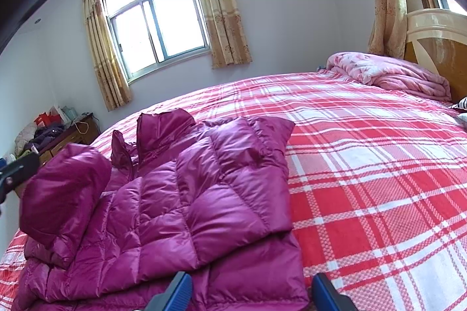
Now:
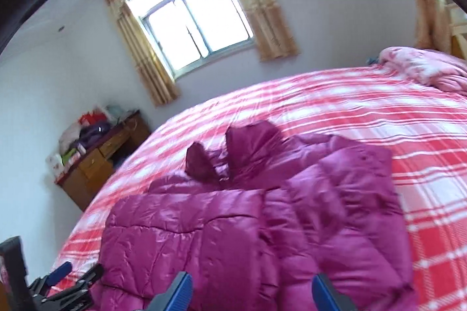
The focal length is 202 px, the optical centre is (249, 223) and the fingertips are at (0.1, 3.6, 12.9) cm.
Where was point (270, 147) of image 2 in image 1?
[179, 132]
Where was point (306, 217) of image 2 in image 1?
[183, 179]
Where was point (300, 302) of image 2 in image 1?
[157, 253]
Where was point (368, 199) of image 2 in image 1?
[241, 155]
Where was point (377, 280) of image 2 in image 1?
[234, 226]
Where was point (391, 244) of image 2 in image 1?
[258, 191]
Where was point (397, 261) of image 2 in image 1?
[261, 206]
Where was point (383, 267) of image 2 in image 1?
[243, 213]
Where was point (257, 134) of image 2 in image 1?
[167, 120]
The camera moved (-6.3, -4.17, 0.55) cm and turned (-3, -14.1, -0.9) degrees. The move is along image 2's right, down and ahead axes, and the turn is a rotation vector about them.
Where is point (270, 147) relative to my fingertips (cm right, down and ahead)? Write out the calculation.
Same point in image 1: (179, 132)
Lens distortion: too large to triangulate
Depth ≈ 26.3 cm
Right of the camera ≈ 2.9 cm
Down from the camera ≈ -10.3 cm
From the fingertips = (right, down, depth) − fingertips = (2.9, -10.3, 26.3) − (0.1, 3.6, 12.9) = (2.8, -13.9, 13.4) cm
Would the fingertips close on that exact spot? no
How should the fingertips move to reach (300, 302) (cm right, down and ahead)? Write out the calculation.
Same point in image 1: (157, 253)
Lens distortion: too large to triangulate
Depth ≈ 12.6 cm
Right of the camera ≈ 3.5 cm
Down from the camera ≈ 5.4 cm
From the fingertips = (right, down, depth) − fingertips = (3.5, 5.4, 12.6) − (0.1, 3.6, 12.9) = (3.4, 1.8, -0.3) cm
Would the fingertips close on that exact spot? maybe
